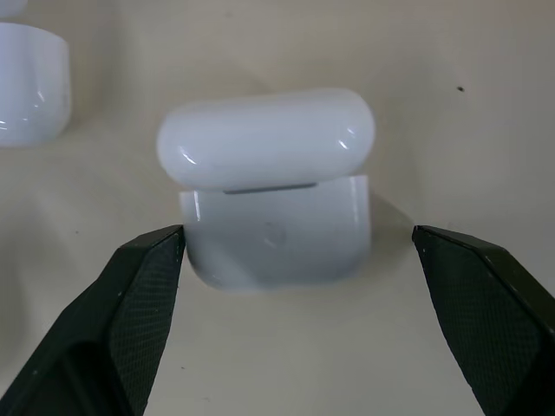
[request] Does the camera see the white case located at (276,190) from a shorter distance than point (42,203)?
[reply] Yes.
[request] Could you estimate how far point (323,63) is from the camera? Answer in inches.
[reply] 4.0 inches.
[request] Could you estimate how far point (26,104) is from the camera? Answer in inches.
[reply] 3.9 inches from the camera.
